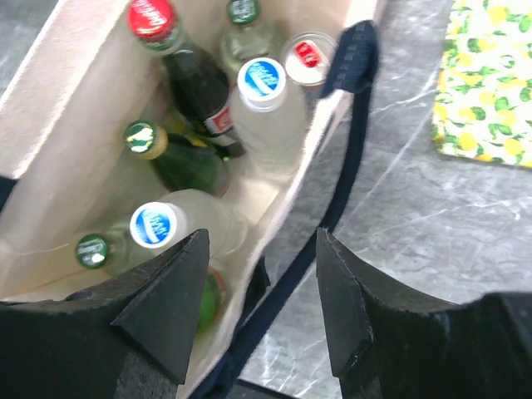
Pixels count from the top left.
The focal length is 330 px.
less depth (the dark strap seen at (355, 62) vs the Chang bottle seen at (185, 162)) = The dark strap.
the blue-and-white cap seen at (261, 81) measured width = 3.2 cm.
